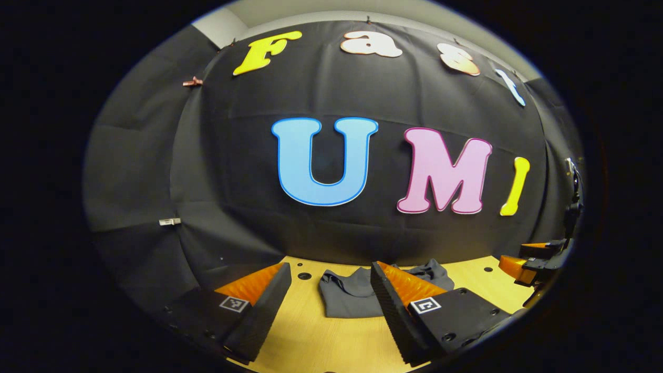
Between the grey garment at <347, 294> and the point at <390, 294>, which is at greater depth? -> The grey garment at <347, 294>
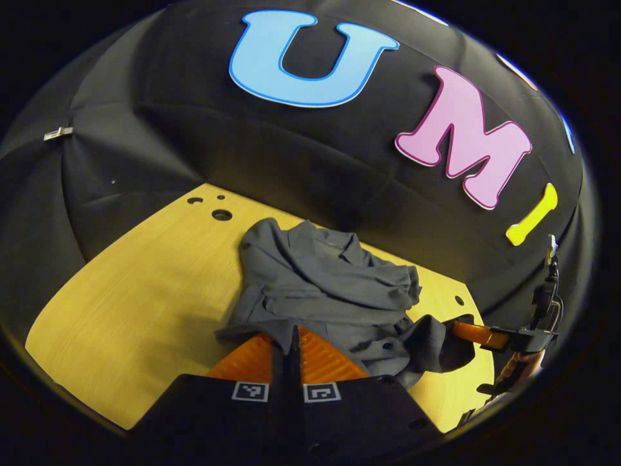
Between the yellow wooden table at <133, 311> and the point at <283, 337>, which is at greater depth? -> The yellow wooden table at <133, 311>
